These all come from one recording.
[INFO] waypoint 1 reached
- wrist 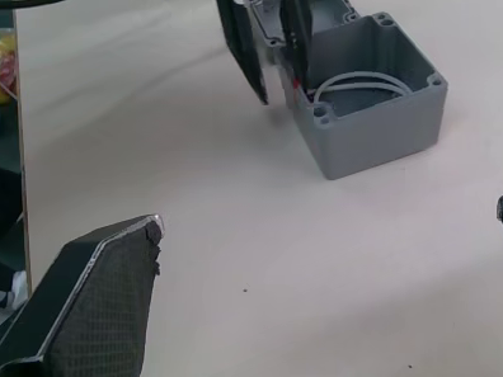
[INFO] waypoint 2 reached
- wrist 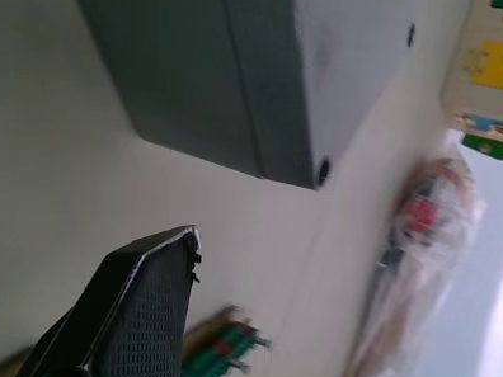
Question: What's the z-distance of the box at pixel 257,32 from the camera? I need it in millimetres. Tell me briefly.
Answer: About 90 millimeters from the camera.

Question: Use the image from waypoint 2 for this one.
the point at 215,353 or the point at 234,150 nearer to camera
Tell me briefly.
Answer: The nearer one is the point at 234,150.

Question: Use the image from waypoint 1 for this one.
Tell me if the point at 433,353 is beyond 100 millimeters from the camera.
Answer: Yep

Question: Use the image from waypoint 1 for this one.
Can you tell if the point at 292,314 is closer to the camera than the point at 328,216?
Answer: Yep

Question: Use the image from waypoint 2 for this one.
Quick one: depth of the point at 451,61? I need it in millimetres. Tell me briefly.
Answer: Approximately 529 millimeters.

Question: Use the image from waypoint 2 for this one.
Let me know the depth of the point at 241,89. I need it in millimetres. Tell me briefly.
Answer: The point at 241,89 sits about 102 millimeters away.

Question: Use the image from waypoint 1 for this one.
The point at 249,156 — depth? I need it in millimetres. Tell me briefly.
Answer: I'd estimate 298 millimeters.

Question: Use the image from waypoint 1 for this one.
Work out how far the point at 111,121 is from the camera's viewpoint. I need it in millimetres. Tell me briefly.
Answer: Somewhere near 339 millimeters.

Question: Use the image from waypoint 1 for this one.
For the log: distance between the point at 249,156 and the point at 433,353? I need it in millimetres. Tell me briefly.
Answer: Looks like 153 millimeters.

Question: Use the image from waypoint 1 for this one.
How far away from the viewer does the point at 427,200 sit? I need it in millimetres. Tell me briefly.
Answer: It's 261 millimeters away.

